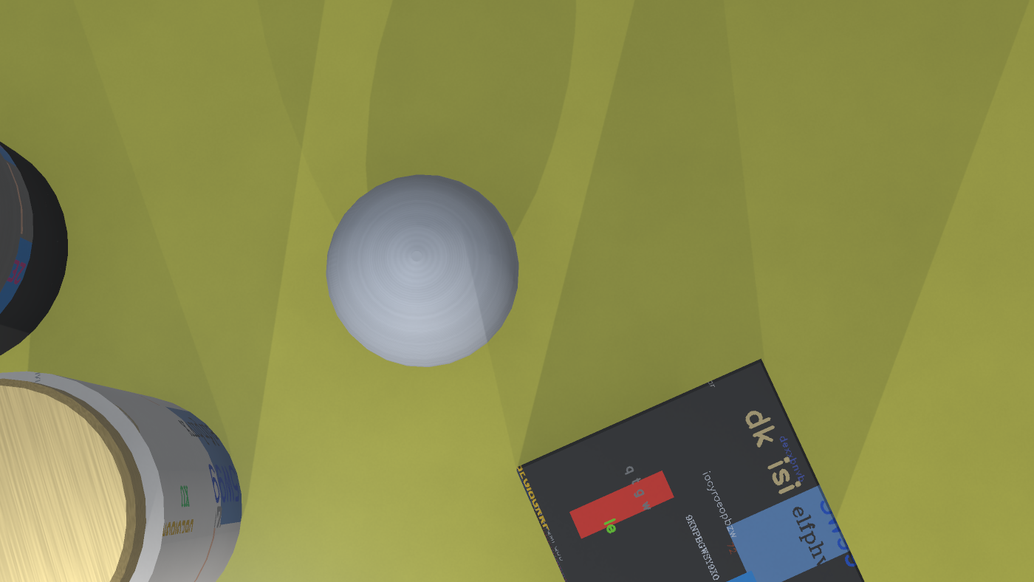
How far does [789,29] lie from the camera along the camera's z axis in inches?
21.91

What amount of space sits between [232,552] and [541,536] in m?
0.110

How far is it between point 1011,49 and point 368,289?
0.861ft

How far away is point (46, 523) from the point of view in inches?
15.39

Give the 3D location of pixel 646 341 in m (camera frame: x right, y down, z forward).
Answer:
(0.048, 0.019, 0.541)

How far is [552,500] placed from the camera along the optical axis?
1.223ft

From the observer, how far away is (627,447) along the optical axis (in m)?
0.375

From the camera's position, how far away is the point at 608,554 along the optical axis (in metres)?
0.371

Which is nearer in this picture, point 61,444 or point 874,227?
point 61,444

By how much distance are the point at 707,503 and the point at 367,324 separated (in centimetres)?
15.8

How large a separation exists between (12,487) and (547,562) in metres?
0.206

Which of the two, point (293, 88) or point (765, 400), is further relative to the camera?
point (293, 88)

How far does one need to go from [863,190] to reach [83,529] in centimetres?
30.8

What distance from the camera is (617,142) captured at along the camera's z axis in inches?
21.69

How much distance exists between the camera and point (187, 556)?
450mm

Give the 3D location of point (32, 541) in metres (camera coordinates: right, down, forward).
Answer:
(-0.128, 0.066, 0.390)

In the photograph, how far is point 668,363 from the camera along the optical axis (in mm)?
540

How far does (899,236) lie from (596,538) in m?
0.228

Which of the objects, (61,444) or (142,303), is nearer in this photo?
(61,444)

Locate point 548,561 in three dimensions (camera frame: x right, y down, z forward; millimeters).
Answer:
(11, 98, 531)

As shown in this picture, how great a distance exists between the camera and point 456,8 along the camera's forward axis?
0.557 meters
